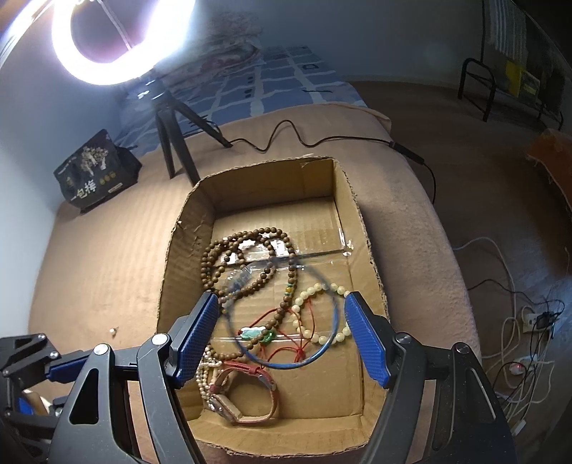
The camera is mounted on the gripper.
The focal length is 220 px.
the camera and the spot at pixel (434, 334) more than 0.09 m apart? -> yes
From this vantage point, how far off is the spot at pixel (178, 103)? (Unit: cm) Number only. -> 25.9
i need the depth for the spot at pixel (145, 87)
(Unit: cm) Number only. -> 21.2
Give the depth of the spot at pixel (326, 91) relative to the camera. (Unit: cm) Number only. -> 47.6
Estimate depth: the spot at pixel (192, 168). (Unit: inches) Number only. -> 12.0
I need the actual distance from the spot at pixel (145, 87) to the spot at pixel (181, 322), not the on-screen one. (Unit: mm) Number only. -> 318
